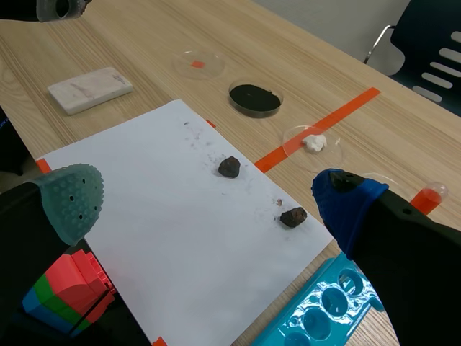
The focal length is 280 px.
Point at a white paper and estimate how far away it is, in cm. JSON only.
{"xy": [189, 241], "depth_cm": 29.6}
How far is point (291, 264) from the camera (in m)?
0.294
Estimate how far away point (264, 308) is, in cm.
26.4
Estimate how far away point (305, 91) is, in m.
0.494
